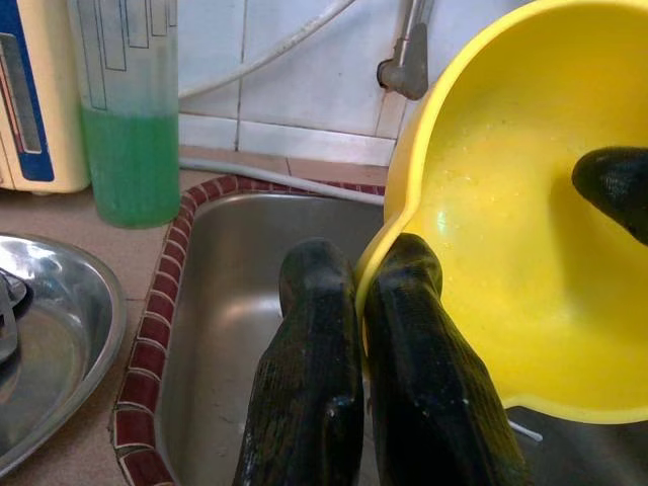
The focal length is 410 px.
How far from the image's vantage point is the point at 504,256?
0.500 feet

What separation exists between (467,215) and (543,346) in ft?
0.175

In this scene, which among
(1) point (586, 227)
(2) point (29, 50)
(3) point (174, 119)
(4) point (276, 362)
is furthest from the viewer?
(3) point (174, 119)

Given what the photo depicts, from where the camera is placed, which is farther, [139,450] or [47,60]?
[47,60]

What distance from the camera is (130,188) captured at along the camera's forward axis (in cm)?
27.8

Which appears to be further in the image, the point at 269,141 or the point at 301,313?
the point at 269,141

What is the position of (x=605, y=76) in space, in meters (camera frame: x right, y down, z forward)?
(0.090, -0.053, 0.130)

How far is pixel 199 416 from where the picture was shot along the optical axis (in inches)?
12.75

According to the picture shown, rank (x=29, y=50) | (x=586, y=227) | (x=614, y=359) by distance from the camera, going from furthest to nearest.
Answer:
(x=29, y=50) → (x=586, y=227) → (x=614, y=359)

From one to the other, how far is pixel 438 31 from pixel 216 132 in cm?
26.7

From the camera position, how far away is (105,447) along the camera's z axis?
0.522 ft

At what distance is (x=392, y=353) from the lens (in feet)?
0.215

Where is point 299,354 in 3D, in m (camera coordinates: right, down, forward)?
(-0.004, 0.018, 0.064)

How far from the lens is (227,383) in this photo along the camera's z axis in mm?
371

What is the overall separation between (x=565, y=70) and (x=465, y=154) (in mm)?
39

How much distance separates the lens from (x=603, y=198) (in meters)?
0.134

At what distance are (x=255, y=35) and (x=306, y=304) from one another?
0.404 meters

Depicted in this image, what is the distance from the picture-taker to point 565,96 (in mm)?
140

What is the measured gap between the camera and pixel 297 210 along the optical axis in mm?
417

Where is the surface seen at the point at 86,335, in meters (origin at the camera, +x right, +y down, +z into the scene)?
(-0.113, 0.044, 0.190)

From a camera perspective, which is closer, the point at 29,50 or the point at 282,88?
the point at 29,50

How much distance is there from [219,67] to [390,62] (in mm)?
177

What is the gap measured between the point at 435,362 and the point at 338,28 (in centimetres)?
43.0
